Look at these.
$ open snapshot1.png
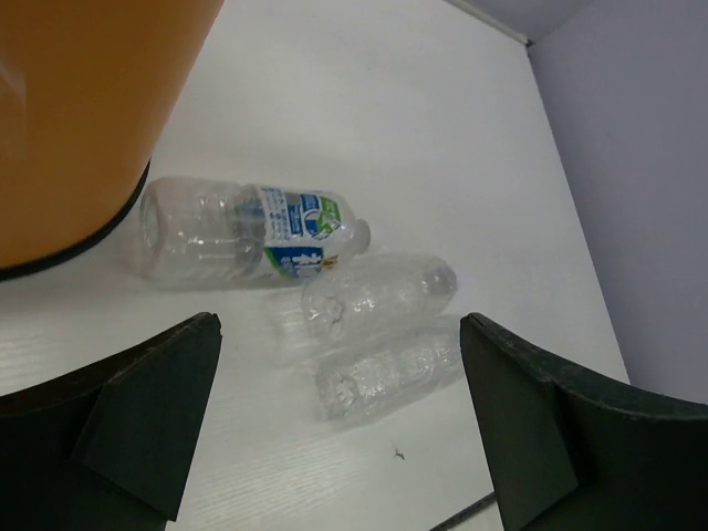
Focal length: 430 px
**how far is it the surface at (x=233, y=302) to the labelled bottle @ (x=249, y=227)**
74 millimetres.

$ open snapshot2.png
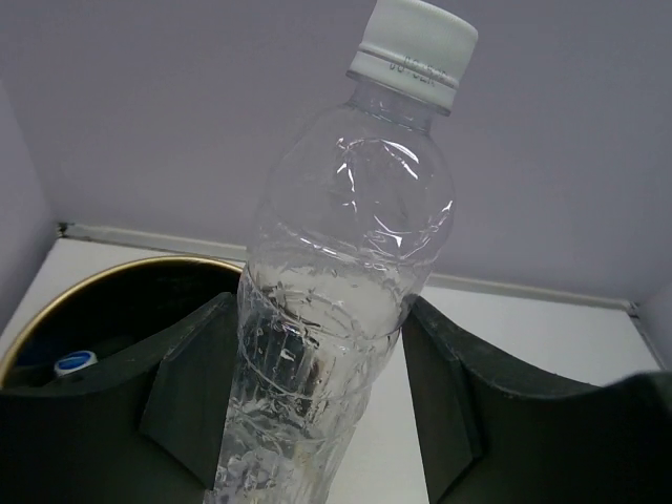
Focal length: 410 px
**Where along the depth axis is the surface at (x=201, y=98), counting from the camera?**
543 millimetres.

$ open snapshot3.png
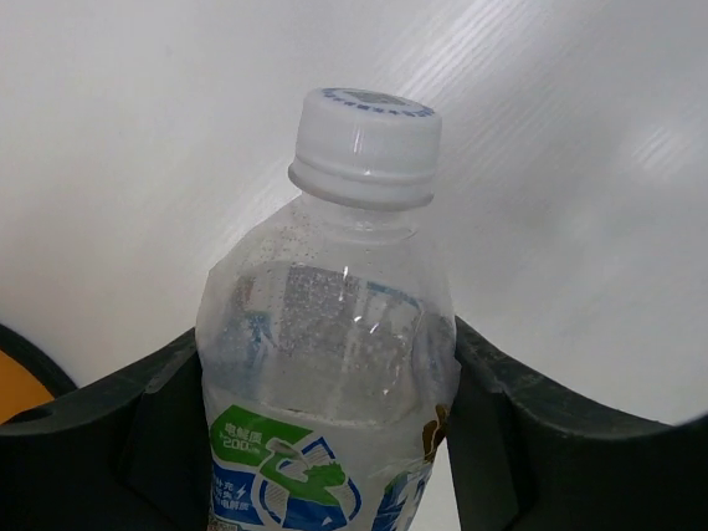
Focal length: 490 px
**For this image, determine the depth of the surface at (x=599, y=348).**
246 millimetres.

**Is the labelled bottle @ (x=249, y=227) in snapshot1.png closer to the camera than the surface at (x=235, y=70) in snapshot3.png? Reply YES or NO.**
NO.

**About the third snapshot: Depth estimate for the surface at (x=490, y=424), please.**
85 millimetres.

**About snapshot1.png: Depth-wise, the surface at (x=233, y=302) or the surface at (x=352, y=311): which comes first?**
The surface at (x=233, y=302).

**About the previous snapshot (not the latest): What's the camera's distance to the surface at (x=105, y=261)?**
646 millimetres.

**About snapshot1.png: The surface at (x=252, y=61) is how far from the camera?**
413 millimetres.

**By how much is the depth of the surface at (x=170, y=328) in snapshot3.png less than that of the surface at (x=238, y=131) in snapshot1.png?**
126 millimetres.

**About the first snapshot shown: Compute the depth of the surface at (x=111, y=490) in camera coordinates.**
84 millimetres.

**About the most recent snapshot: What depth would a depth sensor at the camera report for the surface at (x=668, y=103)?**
223 millimetres.

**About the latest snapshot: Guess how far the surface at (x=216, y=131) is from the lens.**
235 millimetres.

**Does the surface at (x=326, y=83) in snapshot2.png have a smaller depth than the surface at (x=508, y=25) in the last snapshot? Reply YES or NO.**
NO.

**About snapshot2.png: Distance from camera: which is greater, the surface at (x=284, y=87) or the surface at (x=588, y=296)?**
The surface at (x=588, y=296).

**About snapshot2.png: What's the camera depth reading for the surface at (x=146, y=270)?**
357 millimetres.

